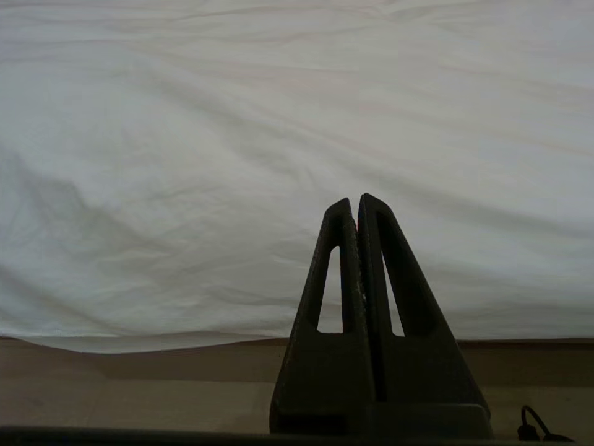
At what distance from the camera does the spot at (143, 49) appear, in cm? A rough figure will do.
Answer: 44
At what distance from the camera does the floor seen at (108, 390) appear, in cm? A rough figure will do.
Answer: 80
At what distance from the camera does the spot at (9, 205) appear, in cm? A rough figure will do.
Answer: 39
At what distance from the camera does the spot at (392, 91) appear, in cm? A rough figure will do.
Answer: 40
At what distance from the camera does the spot at (43, 22) appear, in cm? A rough figure will do.
Answer: 52
At what distance from the camera does the spot at (463, 209) appear, in cm? A rough figure will do.
Answer: 35
What's the camera depth reading for the spot at (156, 191), in cm? A rough figure will do.
Answer: 37
Let me know the depth of the spot at (537, 119). Measure in cm. A rough figure will do.
Answer: 38
